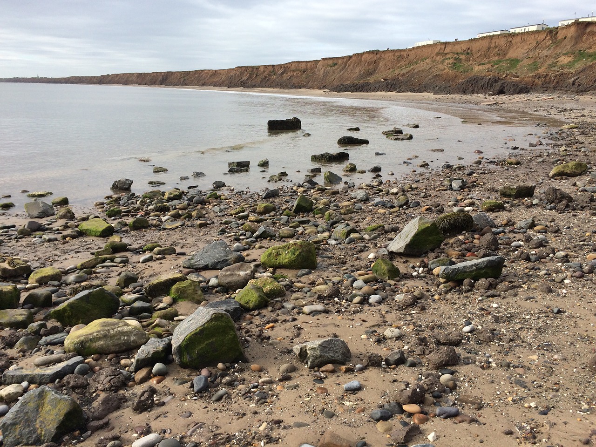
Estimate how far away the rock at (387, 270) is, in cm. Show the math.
Edge pixels: (371, 269), (399, 269)
Actual size ≈ 33.8 cm
Apparent size = 399 - 371 = 28 px
Focal length ≈ 400 px
Distance from the camera = focal length · actual size / apparent size = 400 · 33.8 / 28 = 482.9 cm
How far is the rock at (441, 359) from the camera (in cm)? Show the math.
Edge pixels: (428, 361), (457, 354)
Actual size ≈ 24.0 cm
Apparent size = √((457 - 428)² + (361 - 354)²) = 30 px
Distance from the camera = focal length · actual size / apparent size = 400 · 24.0 / 30 = 320.0 cm
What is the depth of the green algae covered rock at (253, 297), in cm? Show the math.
Edge pixels: (244, 287), (262, 307)
Actual size ≈ 29.7 cm
Apparent size = √((262 - 244)² + (307 - 287)²) = 27 px
Distance from the camera = focal length · actual size / apparent size = 400 · 29.7 / 27 = 440.0 cm
